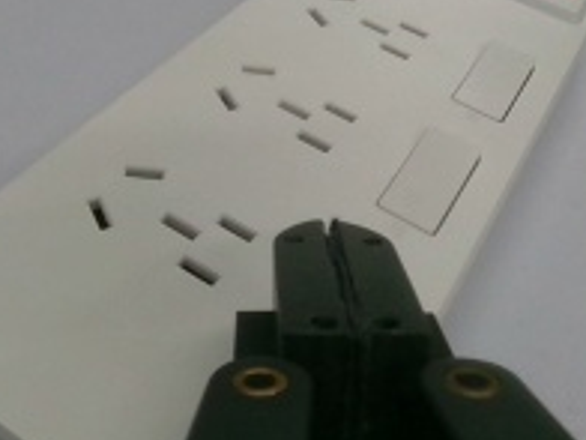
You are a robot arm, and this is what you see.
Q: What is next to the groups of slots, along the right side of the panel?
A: Rectangular switches
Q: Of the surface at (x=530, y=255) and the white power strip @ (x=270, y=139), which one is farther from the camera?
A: surface at (x=530, y=255)
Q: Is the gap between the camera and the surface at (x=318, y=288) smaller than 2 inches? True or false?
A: false
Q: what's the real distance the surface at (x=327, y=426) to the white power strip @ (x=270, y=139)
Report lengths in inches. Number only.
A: 3.2
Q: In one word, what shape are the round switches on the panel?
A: Rectangular
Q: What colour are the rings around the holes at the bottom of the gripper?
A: Gold or brass
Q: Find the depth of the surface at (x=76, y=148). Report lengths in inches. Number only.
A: 5.4
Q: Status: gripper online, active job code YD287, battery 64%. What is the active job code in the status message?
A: YD287
